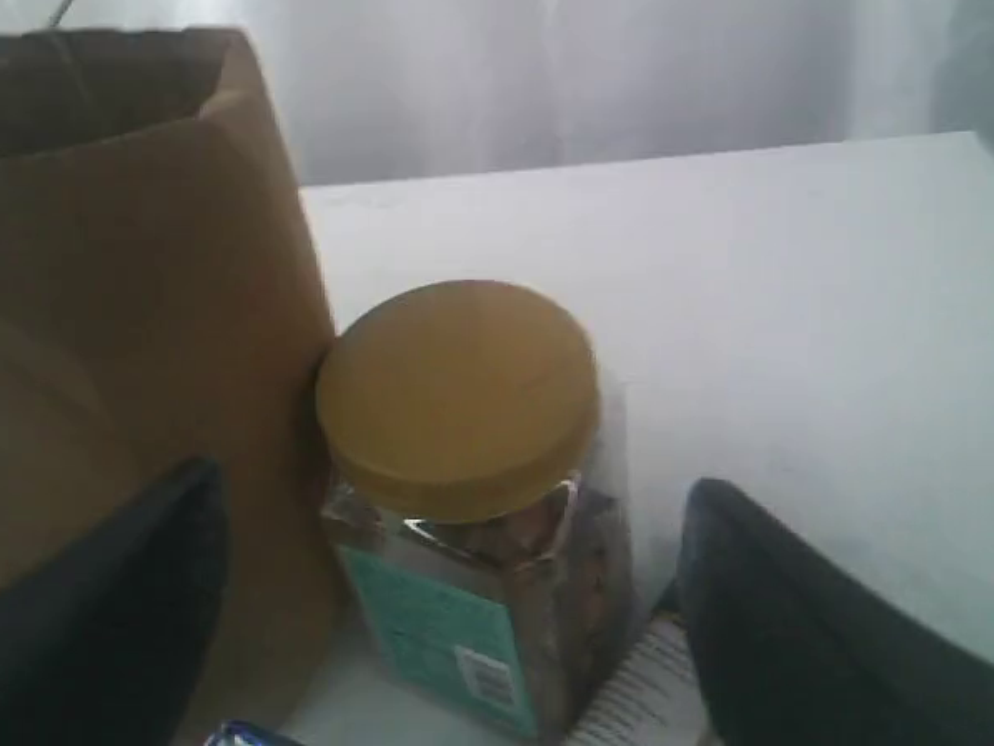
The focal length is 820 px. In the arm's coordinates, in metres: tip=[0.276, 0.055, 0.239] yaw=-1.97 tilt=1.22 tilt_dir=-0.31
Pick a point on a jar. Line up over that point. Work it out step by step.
Jar: pixel (463, 397)
Where the gripper would land: below the picture
Offset right in the picture ≈ -0.016 m
Offset up in the picture ≈ 0.116 m
Picture right, in the arm's axes = (cos(yaw), sin(yaw)) = (cos(-1.97), sin(-1.97)) = (-0.389, -0.921)
Picture up, in the arm's axes = (-sin(yaw), cos(yaw)) = (0.921, -0.389)
Move = offset right × picture right + offset up × picture up = -0.016 × (-0.389, -0.921) + 0.116 × (0.921, -0.389) = (0.113, -0.030) m
New position = tip + move = (0.276, 0.055) + (0.113, -0.030) = (0.389, 0.025) m
Length of the move = √(0.113² + (-0.030)²) = 0.117 m
Already lined up (within 0.02 m)? 0.117 ≥ 0.02, so no
